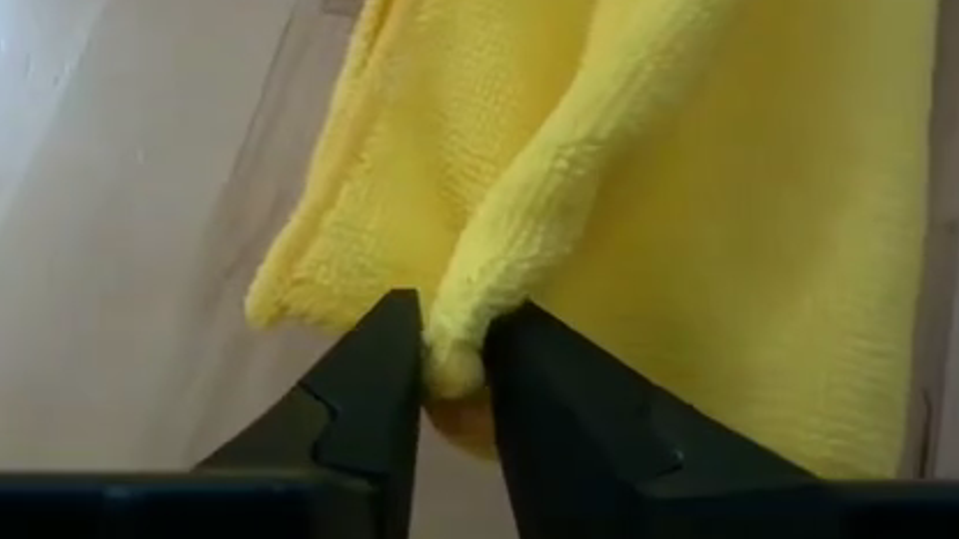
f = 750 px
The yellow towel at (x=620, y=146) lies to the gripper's right.
